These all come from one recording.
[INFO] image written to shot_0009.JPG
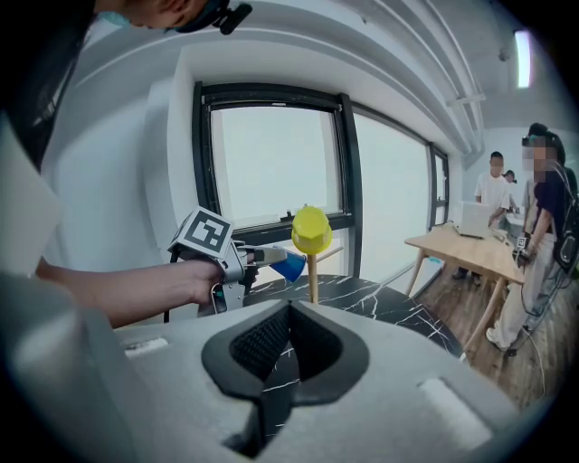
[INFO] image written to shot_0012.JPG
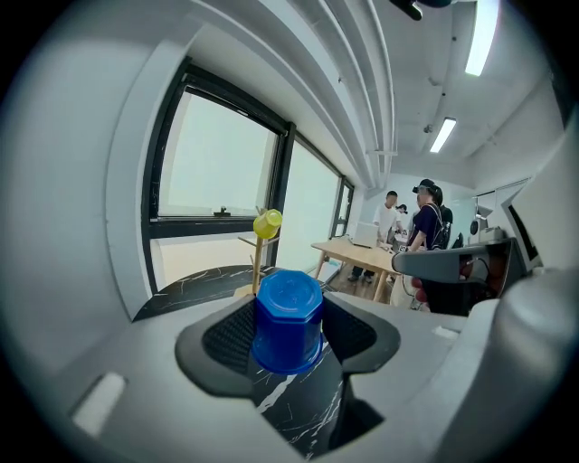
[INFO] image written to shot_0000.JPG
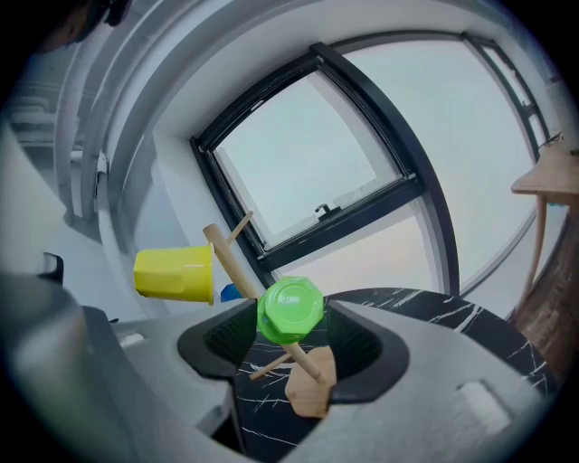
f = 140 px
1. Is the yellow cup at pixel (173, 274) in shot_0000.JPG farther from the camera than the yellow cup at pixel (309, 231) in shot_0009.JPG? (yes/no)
No.
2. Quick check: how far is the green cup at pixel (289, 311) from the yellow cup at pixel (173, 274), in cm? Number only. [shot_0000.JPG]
11.0
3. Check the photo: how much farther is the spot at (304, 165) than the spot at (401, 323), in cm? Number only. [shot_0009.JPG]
52.9
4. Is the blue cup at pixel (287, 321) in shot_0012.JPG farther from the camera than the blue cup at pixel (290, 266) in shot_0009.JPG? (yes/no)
No.
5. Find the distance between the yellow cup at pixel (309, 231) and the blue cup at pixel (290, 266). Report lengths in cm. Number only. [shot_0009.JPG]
12.7
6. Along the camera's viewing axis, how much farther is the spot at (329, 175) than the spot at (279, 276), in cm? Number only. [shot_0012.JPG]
196.3
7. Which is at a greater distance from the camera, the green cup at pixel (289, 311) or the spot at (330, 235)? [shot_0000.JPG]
spot at (330, 235)
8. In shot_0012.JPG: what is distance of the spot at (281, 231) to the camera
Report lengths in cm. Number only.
136.6
